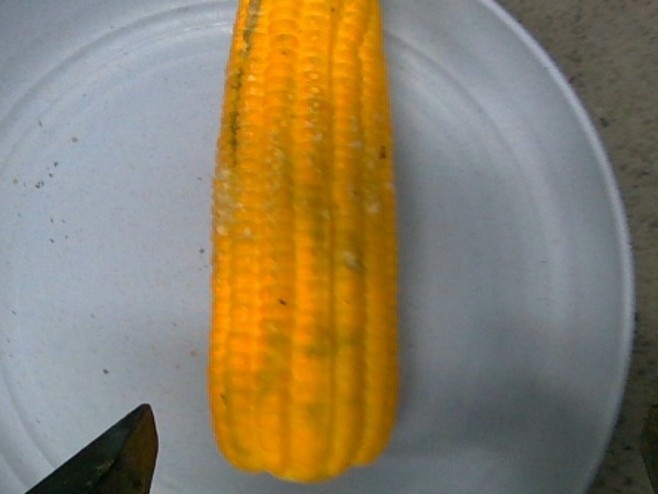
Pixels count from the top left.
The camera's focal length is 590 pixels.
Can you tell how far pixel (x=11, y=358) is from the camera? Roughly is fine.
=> approx. 18 centimeters
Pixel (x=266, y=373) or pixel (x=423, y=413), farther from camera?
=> pixel (x=423, y=413)
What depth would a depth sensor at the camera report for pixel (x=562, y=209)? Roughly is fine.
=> approx. 18 centimeters
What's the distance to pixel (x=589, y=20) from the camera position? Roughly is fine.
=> approx. 21 centimeters
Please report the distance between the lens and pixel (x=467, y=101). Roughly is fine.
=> approx. 19 centimeters
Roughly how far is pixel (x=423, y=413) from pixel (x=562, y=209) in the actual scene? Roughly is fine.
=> approx. 7 centimeters
